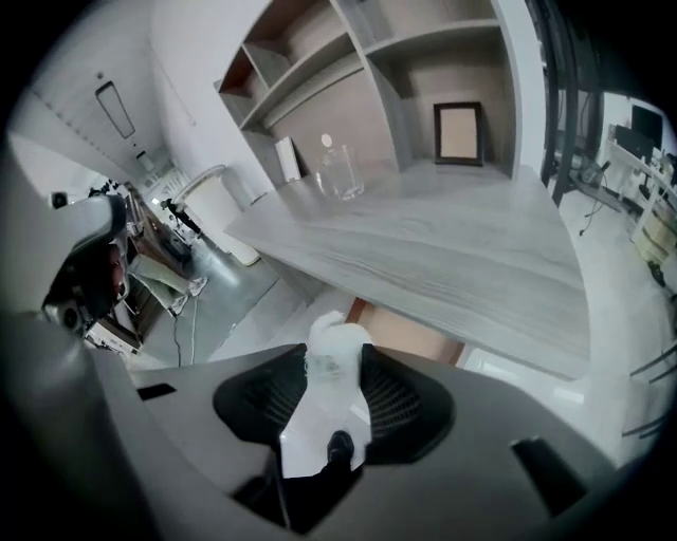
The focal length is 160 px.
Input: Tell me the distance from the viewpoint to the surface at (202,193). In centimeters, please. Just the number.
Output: 83.9
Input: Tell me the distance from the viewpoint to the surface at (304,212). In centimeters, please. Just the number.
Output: 37.8
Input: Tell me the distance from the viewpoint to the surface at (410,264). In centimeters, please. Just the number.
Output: 16.8
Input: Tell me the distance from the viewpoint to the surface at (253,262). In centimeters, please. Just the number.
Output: 126.1
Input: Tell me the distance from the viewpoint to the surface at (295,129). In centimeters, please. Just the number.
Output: 54.5
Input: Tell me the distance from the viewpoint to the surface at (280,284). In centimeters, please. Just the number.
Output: 98.7
